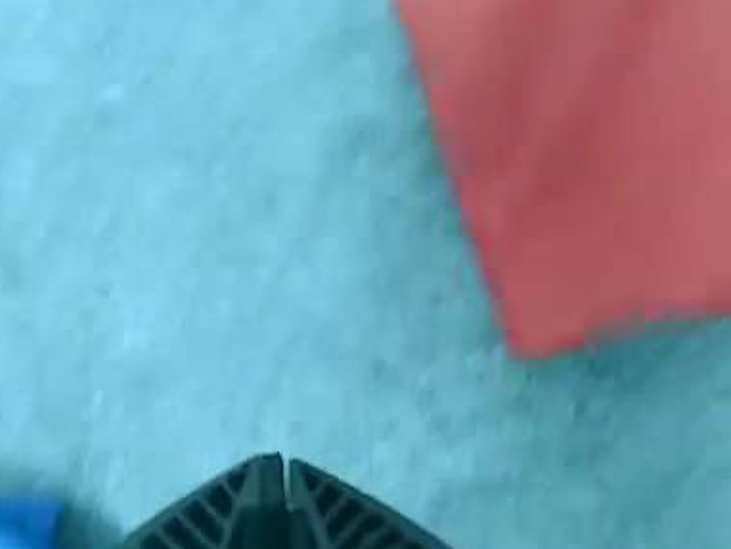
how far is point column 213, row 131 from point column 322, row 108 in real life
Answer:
40 millimetres or so.
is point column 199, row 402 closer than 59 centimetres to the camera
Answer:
yes
